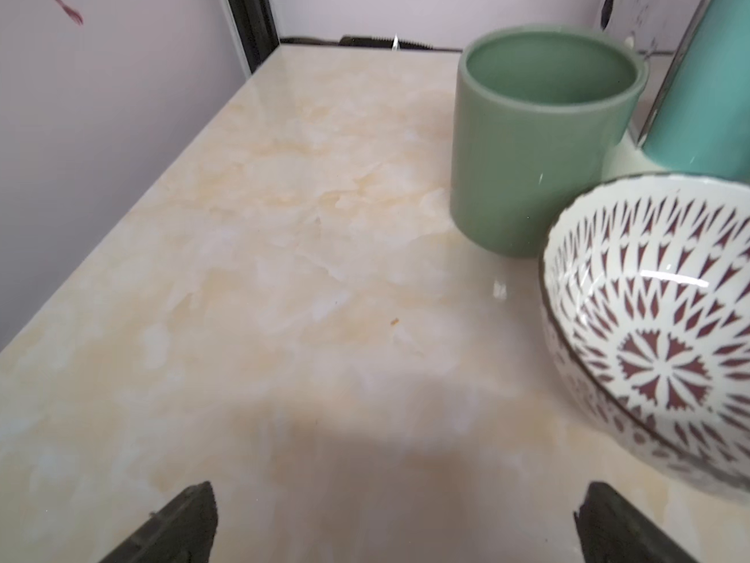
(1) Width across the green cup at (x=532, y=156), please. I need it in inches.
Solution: 2.8 inches
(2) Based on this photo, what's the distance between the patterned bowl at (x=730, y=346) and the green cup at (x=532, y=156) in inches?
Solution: 4.0 inches
